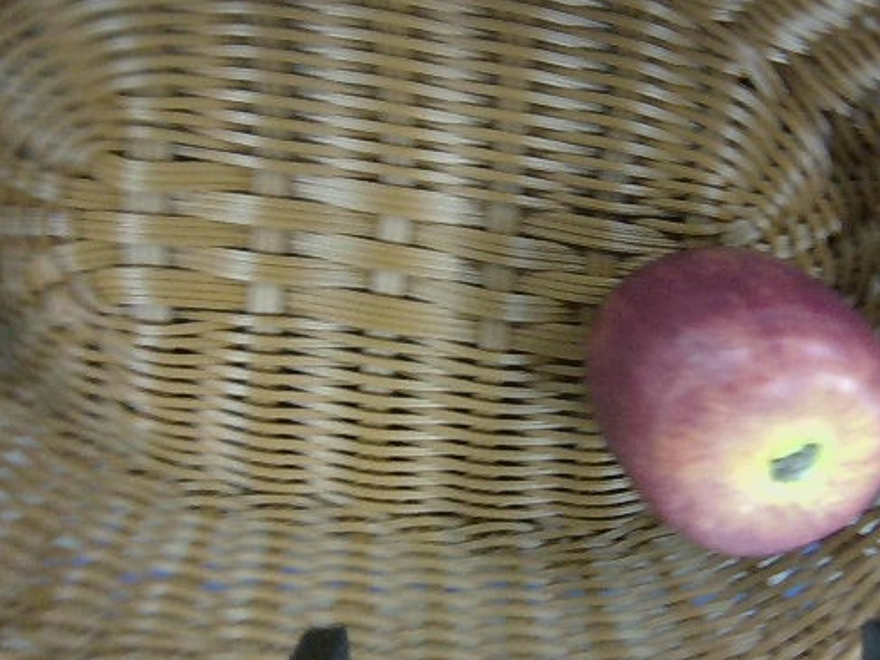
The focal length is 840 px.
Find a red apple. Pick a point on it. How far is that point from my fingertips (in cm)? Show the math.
Where the fingertips would meet: pixel (600, 642), depth ≈ 16.0 cm
Red apple: pixel (748, 398), depth ≈ 20.1 cm
Forward = object depth − fingertip depth = 20.1 − 16.0 = 4.1 cm
Right of the fingertips ≈ 3.8 cm
Down from the fingertips ≈ -4.4 cm
Distance = √(forward² + right² + down²) = √(4.1² + 3.8² + (-4.4)²) = 7.1 cm
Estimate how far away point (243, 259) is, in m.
0.24
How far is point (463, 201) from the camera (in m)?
0.25
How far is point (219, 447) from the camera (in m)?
0.27
